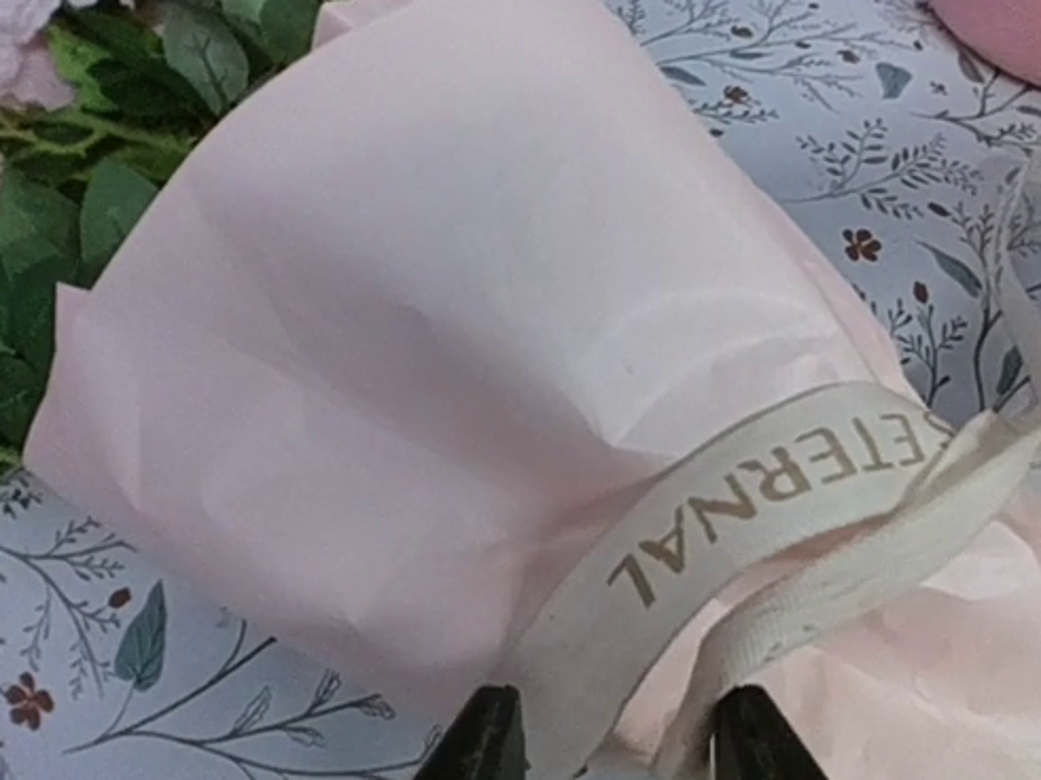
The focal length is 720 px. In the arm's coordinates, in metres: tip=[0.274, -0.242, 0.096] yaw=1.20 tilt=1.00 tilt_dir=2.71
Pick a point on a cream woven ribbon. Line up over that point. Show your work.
Cream woven ribbon: at (796, 488)
Spot straight below the gripper: (616, 718)
Error right in the picture ≈ 0.025 m
Error up in the picture ≈ 0.032 m
Picture right, in the arm's axes = (cos(yaw), sin(yaw)) = (cos(1.20), sin(1.20)) = (0.362, 0.932)
Picture up, in the arm's axes = (-sin(yaw), cos(yaw)) = (-0.932, 0.362)
Move = error right × picture right + error up × picture up = 0.025 × (0.362, 0.932) + 0.032 × (-0.932, 0.362) = (-0.021, 0.035) m
New position = tip + move = (0.274, -0.242) + (-0.021, 0.035) = (0.253, -0.207) m
Distance to move = √((-0.021)² + 0.035²) = 0.041 m
Lined up before the move (within 0.02 m)? 0.041 ≥ 0.02, so no
